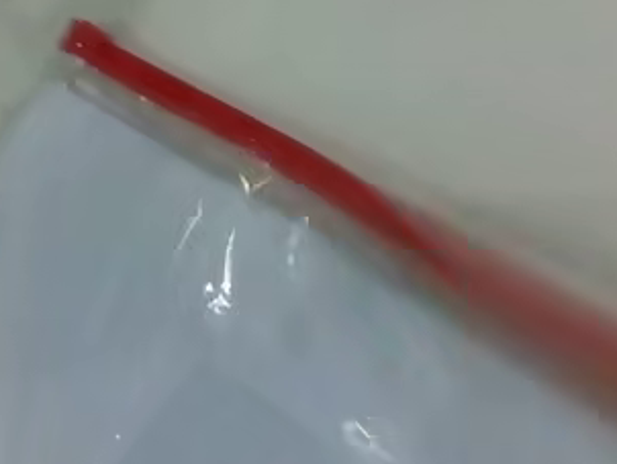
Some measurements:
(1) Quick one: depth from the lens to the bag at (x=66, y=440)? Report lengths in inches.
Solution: 11.9
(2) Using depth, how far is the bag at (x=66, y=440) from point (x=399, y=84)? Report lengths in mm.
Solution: 122
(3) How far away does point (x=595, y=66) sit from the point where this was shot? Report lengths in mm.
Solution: 296
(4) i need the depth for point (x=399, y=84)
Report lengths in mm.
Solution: 315
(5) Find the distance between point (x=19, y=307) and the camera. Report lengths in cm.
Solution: 33.0
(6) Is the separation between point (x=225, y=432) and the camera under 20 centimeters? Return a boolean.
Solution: false
